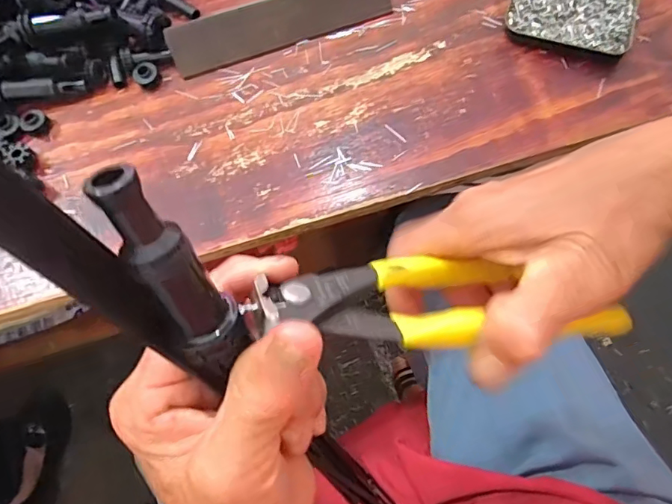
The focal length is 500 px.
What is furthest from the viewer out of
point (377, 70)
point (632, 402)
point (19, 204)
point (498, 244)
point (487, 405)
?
point (632, 402)

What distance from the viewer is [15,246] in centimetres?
12.7

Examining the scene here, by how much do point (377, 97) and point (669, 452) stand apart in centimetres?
98.9

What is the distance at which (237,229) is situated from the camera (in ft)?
1.167

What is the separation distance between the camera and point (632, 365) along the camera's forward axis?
98.0 cm

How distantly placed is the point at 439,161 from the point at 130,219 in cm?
26.2

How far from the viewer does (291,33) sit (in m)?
0.405

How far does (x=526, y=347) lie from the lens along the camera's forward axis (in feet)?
0.562

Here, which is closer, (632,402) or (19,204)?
(19,204)

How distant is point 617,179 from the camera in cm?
18.0

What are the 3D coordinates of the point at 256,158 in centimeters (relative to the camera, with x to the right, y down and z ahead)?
(-5.7, -6.8, 37.4)

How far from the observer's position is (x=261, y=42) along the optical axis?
0.403 meters

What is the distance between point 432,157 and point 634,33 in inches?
7.23

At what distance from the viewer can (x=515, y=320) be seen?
0.174 meters

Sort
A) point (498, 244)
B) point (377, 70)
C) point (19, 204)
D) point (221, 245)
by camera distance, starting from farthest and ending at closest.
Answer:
point (377, 70) → point (221, 245) → point (498, 244) → point (19, 204)

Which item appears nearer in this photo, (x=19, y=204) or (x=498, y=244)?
(x=19, y=204)

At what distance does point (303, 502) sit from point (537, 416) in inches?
10.25

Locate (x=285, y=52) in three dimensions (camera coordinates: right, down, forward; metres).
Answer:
(-0.038, -0.156, 0.402)

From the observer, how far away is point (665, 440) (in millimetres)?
945

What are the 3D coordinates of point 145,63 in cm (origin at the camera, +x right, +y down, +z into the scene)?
(-14.3, -14.3, 39.7)

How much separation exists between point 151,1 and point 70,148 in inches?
5.32

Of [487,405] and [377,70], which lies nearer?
[377,70]

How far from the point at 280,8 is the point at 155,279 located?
31.6 centimetres
